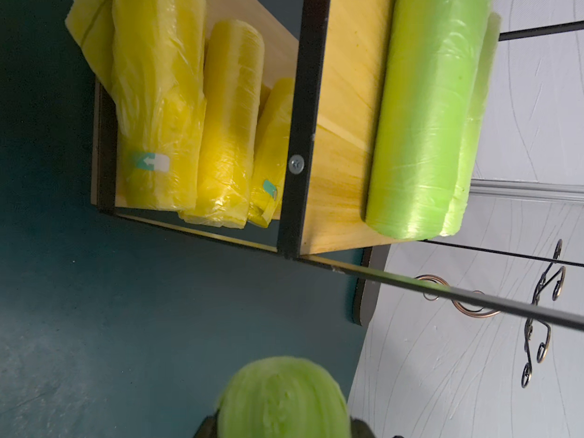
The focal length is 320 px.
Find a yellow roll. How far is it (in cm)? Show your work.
Position in the image: (158, 15)
Endpoints: (114, 98), (204, 98)
Apparent size = 204 - 114 = 90 px
Real size ≈ 5.4 cm
Depth = focal length * real size / apparent size = 320 * 5.4 / 90 = 19.2 cm
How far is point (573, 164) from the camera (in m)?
0.712
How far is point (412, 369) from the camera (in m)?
0.787
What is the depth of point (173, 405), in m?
0.321
